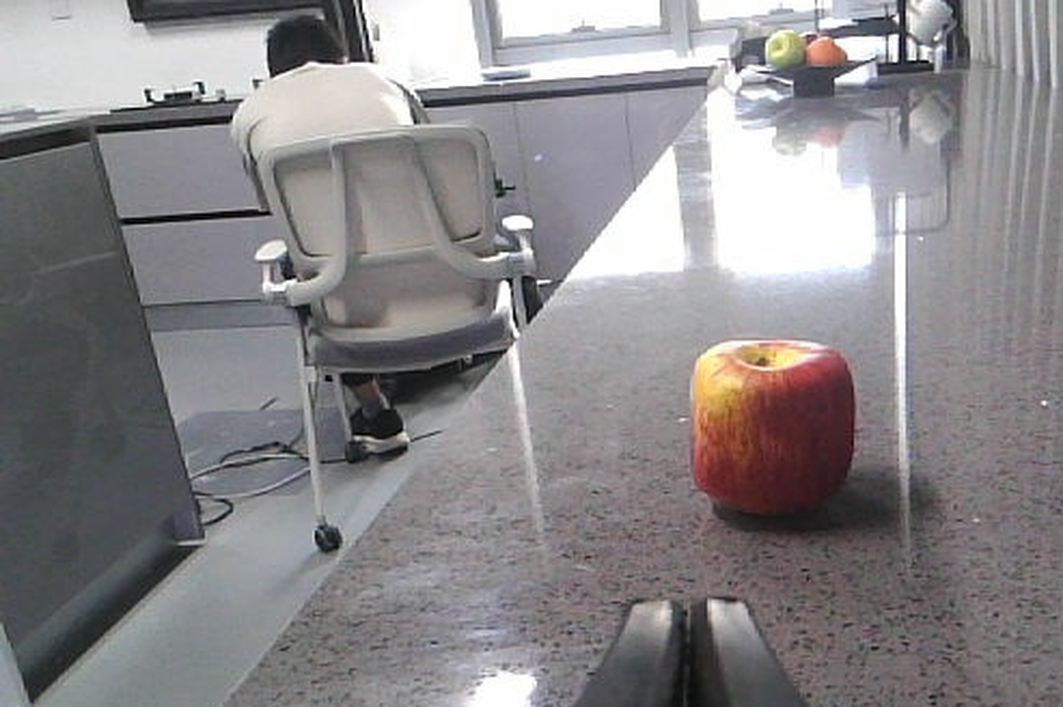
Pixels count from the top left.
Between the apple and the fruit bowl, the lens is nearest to the apple.
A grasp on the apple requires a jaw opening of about 6cm.
